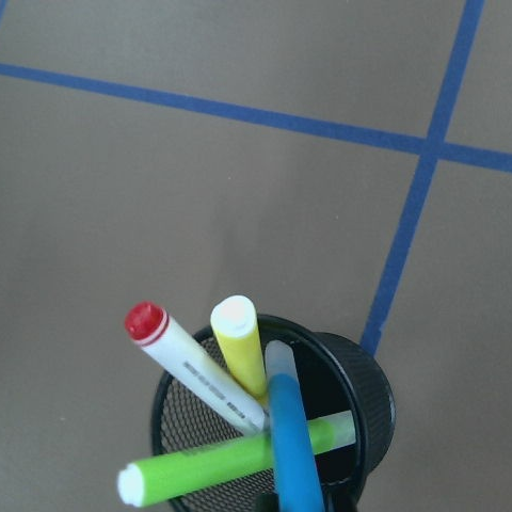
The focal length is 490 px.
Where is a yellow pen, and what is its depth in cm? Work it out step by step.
Pixel: (234, 317)
Opposite edges: (223, 352), (260, 347)
Apparent size = √((260 - 223)² + (352 - 347)²) = 37 px
True size ≈ 1.4 cm
Distance from the camera = focal length · true size / apparent size = 490 · 1.4 / 37 = 18.5 cm
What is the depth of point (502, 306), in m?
0.250
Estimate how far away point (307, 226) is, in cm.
29.8
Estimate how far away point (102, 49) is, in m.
0.389
